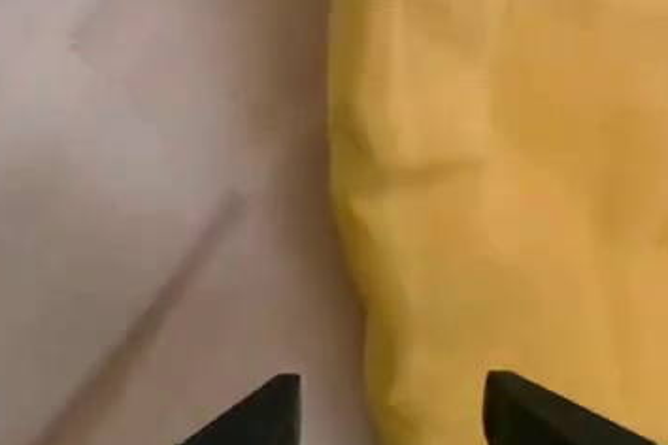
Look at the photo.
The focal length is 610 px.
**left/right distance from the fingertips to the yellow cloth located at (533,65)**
Best guess: 3.4 centimetres right.

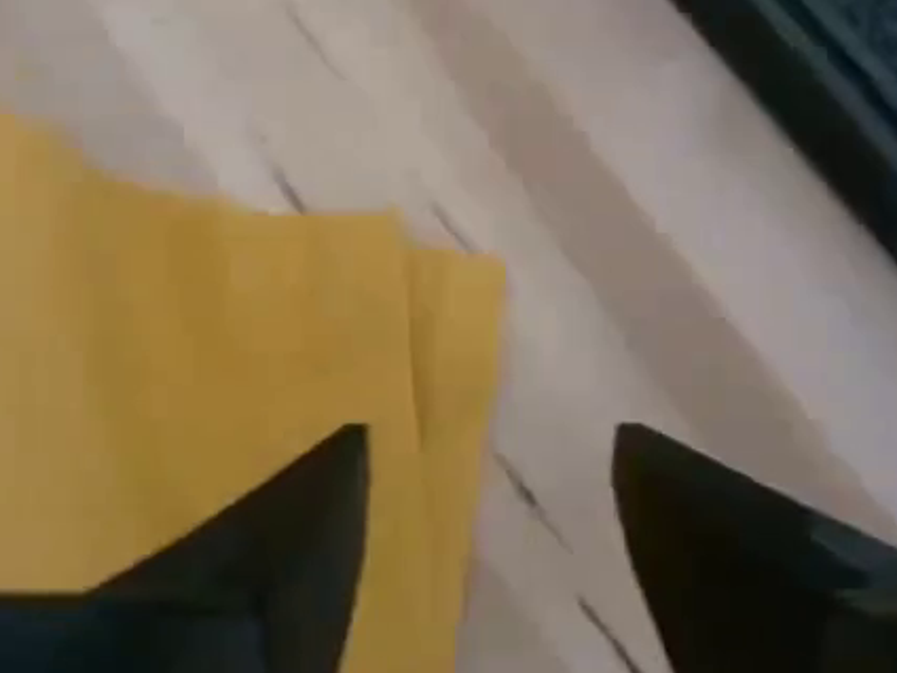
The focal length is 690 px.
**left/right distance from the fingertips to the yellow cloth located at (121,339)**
Best guess: 8.1 centimetres left.

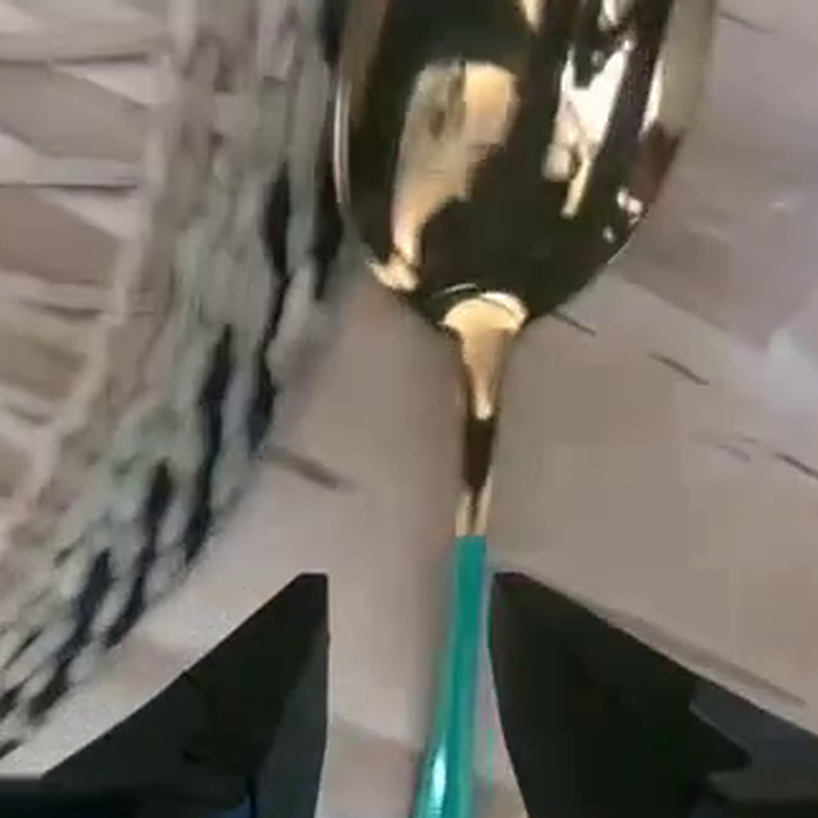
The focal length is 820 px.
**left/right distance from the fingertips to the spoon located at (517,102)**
Best guess: 1.2 centimetres right.

